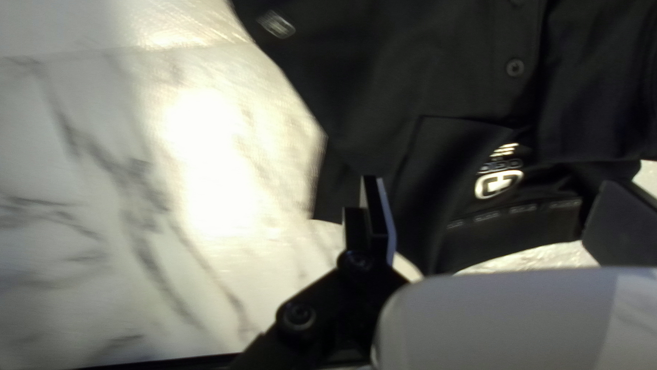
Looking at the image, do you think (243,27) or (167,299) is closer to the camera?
(243,27)

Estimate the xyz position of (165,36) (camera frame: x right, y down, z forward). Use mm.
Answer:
(-112, -107, 252)

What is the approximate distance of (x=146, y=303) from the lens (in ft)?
1.159

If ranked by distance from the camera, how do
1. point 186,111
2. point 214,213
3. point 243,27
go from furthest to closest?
point 214,213, point 186,111, point 243,27

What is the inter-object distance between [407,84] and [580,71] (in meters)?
0.123

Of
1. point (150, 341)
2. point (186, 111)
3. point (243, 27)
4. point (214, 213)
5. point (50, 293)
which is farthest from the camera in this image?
point (150, 341)

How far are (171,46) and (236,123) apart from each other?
6.7 centimetres

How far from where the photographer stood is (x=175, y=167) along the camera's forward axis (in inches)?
11.56

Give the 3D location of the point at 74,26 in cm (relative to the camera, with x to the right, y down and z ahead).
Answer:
(-17.0, -11.2, 24.6)

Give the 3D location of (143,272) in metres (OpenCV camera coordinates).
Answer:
(-0.170, 0.071, 0.337)

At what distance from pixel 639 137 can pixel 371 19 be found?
207 millimetres

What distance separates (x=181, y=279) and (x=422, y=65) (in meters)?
0.278

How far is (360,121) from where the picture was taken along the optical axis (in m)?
0.271

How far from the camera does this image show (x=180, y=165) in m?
0.294

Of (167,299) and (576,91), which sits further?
(167,299)

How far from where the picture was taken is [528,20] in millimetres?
256

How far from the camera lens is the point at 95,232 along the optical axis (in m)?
0.315

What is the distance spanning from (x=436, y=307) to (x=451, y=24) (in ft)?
0.786

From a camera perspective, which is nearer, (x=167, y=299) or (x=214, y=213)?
(x=214, y=213)

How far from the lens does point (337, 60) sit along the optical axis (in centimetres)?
25.6

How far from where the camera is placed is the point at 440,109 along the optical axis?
0.920ft

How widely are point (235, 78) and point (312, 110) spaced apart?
0.060 metres

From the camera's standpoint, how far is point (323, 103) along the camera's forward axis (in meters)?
0.271
